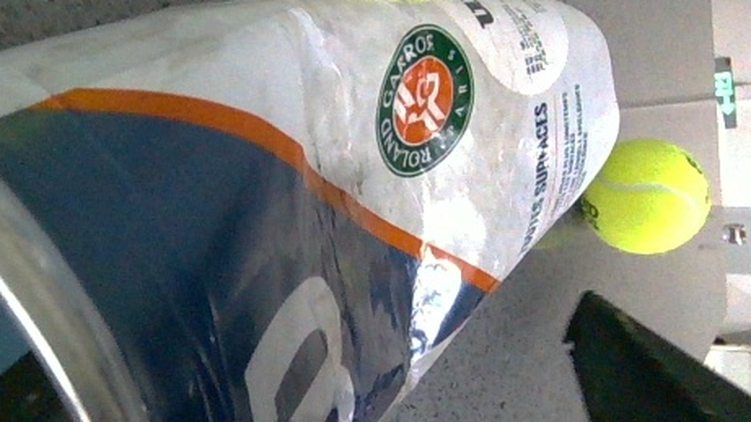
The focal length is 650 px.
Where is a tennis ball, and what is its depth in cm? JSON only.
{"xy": [645, 202], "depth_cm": 35.5}
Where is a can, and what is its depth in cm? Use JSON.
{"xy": [279, 140], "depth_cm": 9.4}
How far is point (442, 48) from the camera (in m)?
0.135
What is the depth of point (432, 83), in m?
0.132
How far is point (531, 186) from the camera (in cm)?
16.9
